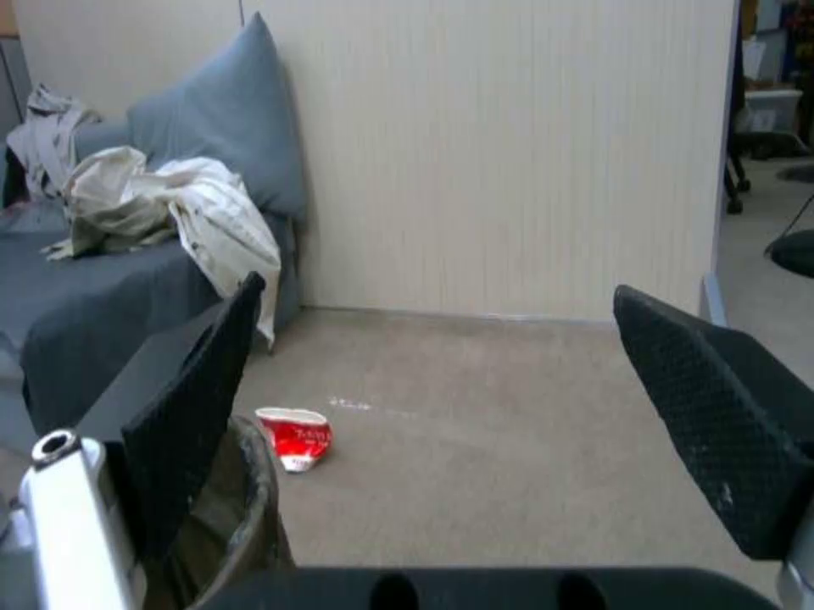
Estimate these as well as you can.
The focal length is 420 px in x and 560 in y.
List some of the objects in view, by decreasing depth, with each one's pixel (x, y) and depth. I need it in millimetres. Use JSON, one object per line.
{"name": "white plastic box", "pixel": [770, 110], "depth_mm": 2863}
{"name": "white cloth", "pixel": [43, 144], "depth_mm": 1592}
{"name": "white cloth", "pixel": [113, 202], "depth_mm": 1294}
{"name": "blue-gray pillow", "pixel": [235, 111], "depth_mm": 1230}
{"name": "red paper cup", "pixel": [299, 438], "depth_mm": 805}
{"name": "gray sofa", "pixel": [68, 328], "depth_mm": 788}

